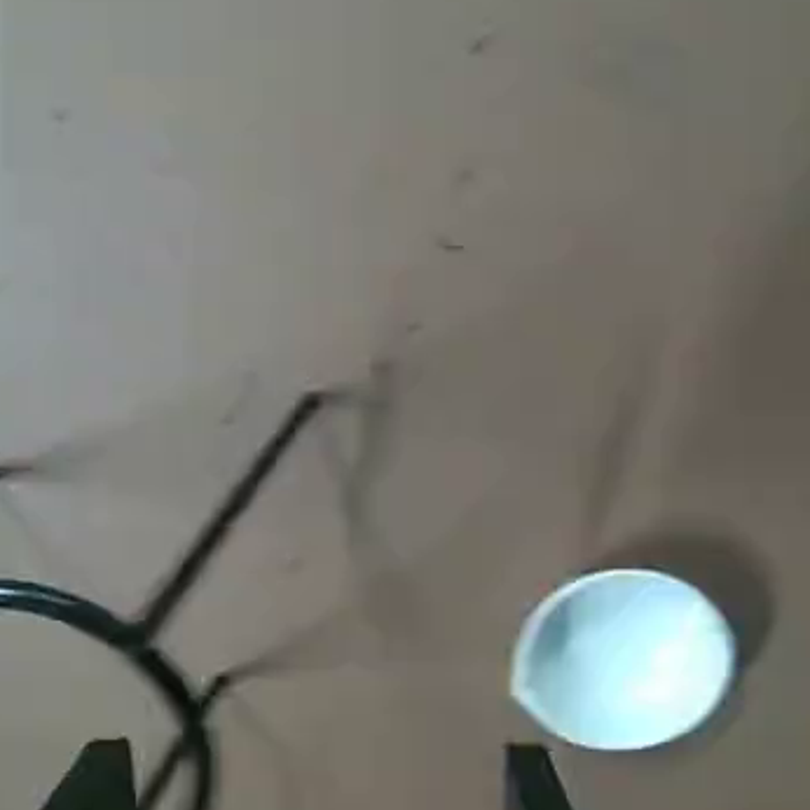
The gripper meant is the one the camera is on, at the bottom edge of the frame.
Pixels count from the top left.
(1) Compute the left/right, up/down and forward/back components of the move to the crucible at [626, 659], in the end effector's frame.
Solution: Right by 3.6 in; down by 1.2 in; forward by 5.7 in.
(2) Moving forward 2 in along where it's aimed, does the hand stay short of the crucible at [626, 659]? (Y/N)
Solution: Y.
